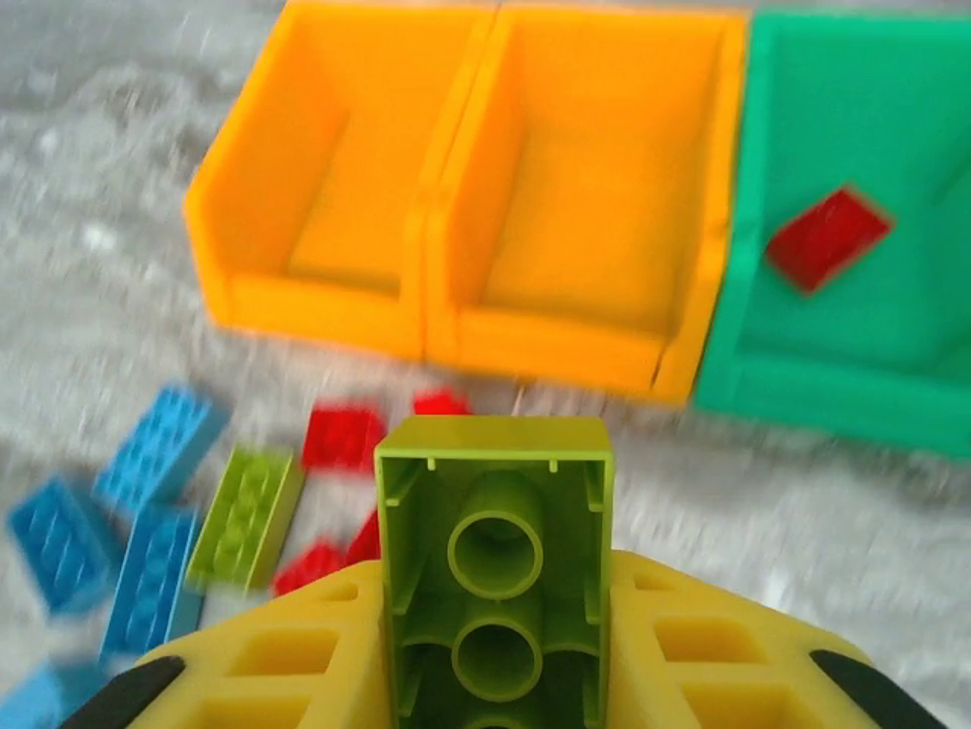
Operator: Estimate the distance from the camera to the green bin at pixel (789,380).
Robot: 23.7 cm
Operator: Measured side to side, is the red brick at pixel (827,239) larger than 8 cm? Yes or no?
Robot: no
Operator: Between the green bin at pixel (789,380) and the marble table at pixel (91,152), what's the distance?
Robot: 46.5 cm
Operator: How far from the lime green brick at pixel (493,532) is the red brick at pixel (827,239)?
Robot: 26.1 cm
